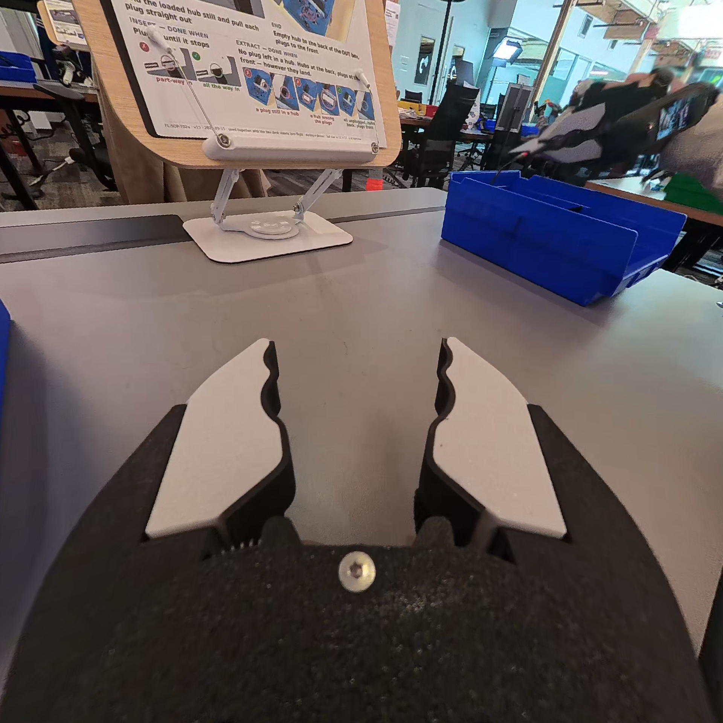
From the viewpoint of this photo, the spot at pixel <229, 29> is 0.293 m away.
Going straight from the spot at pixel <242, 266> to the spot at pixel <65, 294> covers 0.176 m.
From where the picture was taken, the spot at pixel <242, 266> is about 0.388 m away.
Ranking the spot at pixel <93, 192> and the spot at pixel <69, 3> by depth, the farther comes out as the spot at pixel <93, 192>.
